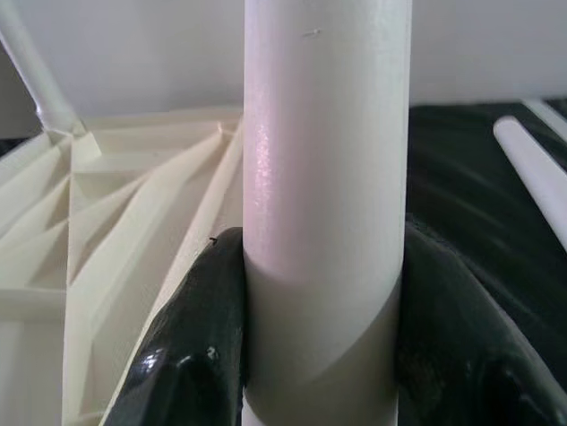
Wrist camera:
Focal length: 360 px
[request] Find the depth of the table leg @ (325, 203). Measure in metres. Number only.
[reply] 0.063
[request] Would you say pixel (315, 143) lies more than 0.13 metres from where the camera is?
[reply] no
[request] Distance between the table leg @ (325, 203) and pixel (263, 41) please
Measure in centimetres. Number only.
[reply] 3.1
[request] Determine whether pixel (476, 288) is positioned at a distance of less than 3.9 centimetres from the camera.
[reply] no
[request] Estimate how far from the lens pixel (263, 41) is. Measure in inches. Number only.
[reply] 2.6
